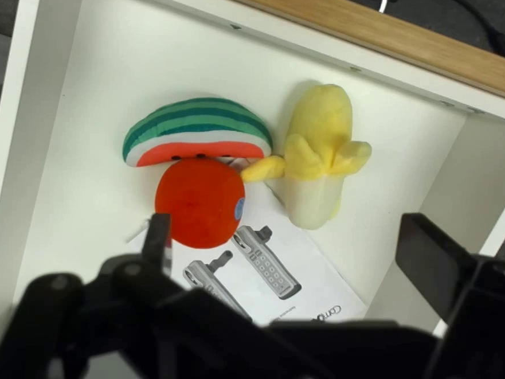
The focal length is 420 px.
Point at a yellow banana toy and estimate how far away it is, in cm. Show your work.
Pixel: (326, 157)
Opposite edges: (284, 198), (352, 114)
Size in pixels = sqrt((352 - 284)**2 + (198 - 114)**2) = 108 px
Real size ~ 9.2 cm
Distance = focal length * real size / size in pixels = 420 * 9.2 / 108 = 35.8 cm
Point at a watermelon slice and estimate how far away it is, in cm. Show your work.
Pixel: (198, 127)
Opposite edges: (127, 135), (263, 125)
Size in pixels = sqrt((263 - 127)**2 + (135 - 125)**2) = 136 px
Real size ~ 11.9 cm
Distance = focal length * real size / size in pixels = 420 * 11.9 / 136 = 36.8 cm
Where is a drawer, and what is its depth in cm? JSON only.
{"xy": [132, 42], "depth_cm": 37.5}
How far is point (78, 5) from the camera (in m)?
0.361
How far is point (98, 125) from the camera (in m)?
0.400
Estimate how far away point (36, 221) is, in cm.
43.3
